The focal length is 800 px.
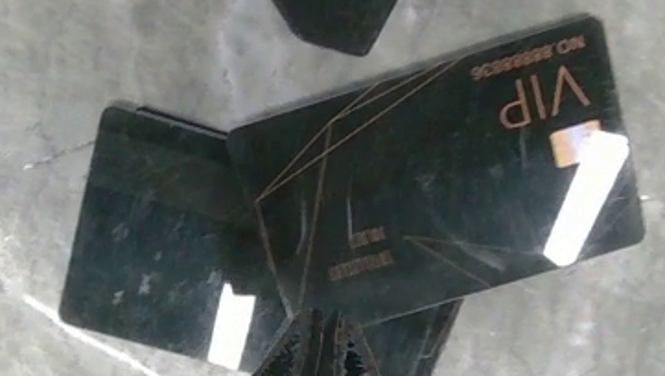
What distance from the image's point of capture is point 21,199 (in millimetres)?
184

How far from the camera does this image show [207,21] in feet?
0.571

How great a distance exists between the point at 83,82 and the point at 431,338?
0.099 meters

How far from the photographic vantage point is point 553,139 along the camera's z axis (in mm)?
180

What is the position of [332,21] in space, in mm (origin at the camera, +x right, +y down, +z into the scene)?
(0, -25, 121)

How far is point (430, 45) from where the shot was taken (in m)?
0.175

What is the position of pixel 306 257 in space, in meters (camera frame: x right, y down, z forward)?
(-0.006, 0.016, 0.185)

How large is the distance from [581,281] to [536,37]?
5.9 centimetres

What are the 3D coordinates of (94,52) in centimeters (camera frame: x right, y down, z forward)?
(-5.1, -2.9, 17.6)

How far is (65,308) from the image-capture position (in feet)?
0.616

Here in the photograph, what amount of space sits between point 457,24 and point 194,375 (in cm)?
10.4

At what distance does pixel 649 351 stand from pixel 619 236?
0.032 m

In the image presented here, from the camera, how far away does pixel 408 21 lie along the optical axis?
17.4 cm

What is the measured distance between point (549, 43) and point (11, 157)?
122 mm

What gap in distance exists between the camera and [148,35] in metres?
0.175

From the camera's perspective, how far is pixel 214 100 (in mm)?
178

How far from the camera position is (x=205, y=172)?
18.0cm

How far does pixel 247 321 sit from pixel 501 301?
61mm
